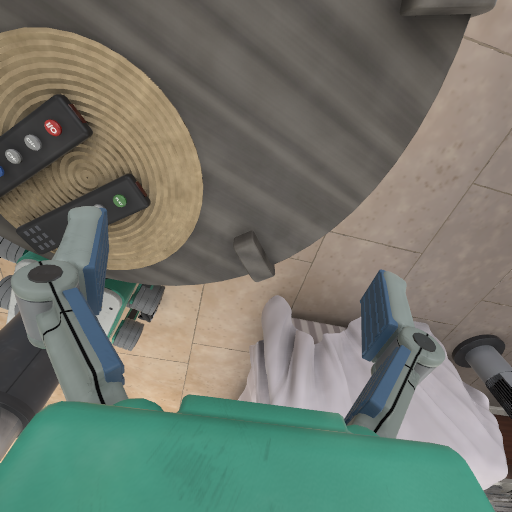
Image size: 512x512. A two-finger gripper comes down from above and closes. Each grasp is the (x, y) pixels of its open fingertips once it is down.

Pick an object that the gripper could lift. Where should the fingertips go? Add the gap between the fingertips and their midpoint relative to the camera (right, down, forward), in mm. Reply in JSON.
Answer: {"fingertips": [[238, 263], [271, 249]], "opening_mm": 55, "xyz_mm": [-2, 1, 394]}

